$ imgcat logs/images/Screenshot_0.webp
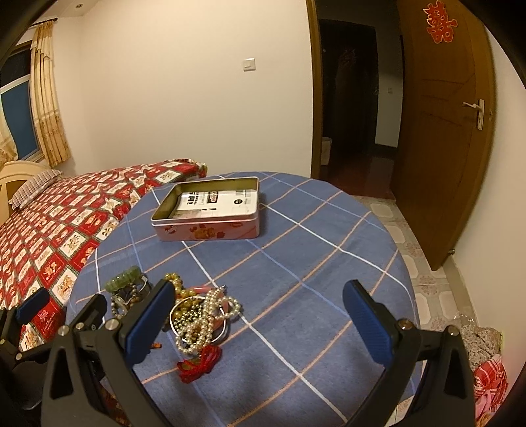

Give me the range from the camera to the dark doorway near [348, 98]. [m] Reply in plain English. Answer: That's 2.245 metres.
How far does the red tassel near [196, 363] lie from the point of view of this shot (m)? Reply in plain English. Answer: Roughly 0.172 metres.
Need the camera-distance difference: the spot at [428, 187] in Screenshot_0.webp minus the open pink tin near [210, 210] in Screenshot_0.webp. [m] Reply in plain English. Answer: The spot at [428, 187] in Screenshot_0.webp is farther by 0.535 metres.
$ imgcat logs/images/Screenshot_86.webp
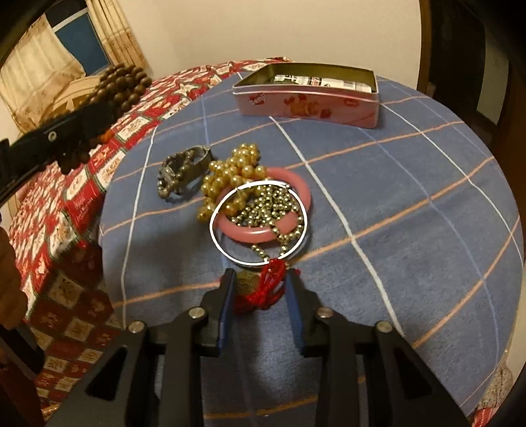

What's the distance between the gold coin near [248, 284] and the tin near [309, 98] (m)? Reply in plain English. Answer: The distance is about 0.218 metres.
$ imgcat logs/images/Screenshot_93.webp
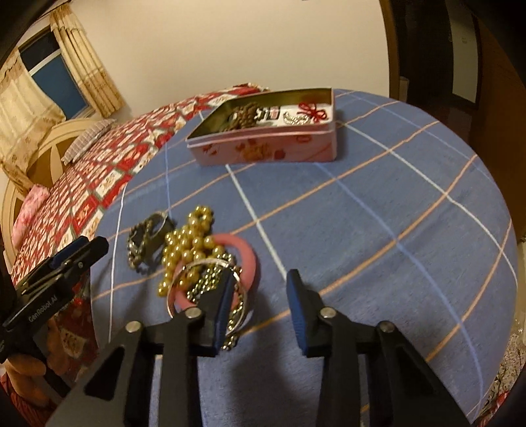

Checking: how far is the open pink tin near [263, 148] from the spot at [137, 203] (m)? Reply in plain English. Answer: approx 0.203 metres
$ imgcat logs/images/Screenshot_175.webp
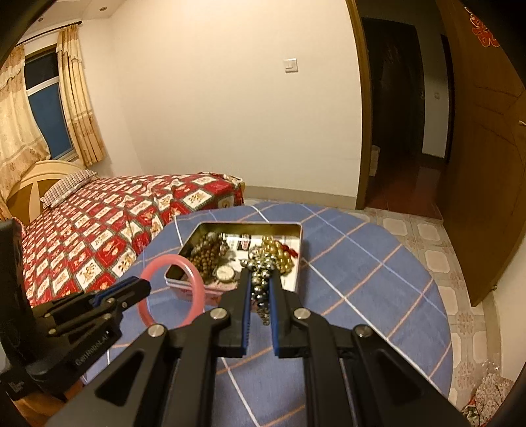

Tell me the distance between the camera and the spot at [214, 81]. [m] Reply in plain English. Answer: Somewhere near 1.232 metres.
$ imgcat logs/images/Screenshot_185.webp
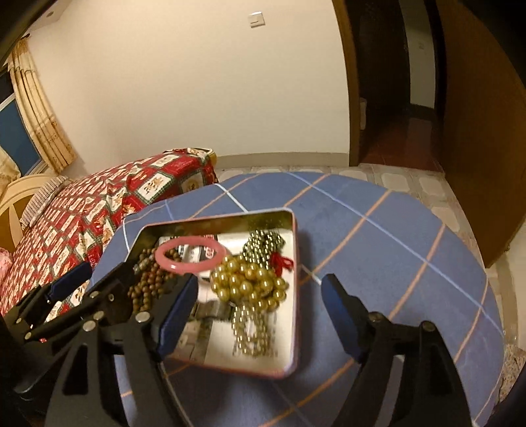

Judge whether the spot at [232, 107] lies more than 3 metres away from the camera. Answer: no
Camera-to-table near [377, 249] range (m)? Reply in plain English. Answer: Maybe 0.182 metres.
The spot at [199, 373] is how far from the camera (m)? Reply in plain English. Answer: Approximately 0.145 metres.
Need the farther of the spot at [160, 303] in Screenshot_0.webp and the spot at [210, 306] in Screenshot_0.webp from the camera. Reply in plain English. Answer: The spot at [210, 306] in Screenshot_0.webp, by depth.
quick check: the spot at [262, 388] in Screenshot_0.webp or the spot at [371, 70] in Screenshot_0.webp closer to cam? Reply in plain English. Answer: Closer: the spot at [262, 388] in Screenshot_0.webp
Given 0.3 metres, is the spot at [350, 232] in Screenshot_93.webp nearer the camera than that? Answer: yes
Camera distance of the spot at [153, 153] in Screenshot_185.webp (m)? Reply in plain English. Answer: About 1.623 metres from the camera.
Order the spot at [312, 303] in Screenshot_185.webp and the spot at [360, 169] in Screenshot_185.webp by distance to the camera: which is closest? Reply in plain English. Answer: The closer one is the spot at [312, 303] in Screenshot_185.webp.
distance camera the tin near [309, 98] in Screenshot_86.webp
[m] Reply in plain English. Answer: The tin near [309, 98] in Screenshot_86.webp sits about 0.204 metres away.
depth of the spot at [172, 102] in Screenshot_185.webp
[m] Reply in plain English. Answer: Estimated at 1.200 metres.
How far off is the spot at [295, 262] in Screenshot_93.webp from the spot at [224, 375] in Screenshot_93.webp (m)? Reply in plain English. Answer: 0.100 metres
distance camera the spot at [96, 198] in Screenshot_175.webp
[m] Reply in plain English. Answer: Maybe 0.856 metres.
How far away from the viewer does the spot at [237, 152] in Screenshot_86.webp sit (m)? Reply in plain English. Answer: It's about 0.191 metres away.
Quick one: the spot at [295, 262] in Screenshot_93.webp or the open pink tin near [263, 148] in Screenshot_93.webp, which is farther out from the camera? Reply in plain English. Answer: The open pink tin near [263, 148] in Screenshot_93.webp is more distant.
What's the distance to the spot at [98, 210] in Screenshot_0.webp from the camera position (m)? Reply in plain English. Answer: Its depth is about 0.466 metres.
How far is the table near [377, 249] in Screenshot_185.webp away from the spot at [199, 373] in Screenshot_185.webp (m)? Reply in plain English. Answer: ~0.216 metres
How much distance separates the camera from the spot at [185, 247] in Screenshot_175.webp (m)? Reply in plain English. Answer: I'd estimate 0.340 metres.
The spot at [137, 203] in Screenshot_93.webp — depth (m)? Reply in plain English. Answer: It's roughly 0.267 metres from the lens.
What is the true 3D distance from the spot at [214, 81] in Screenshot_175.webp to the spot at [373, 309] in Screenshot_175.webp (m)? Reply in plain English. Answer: 1.649 metres
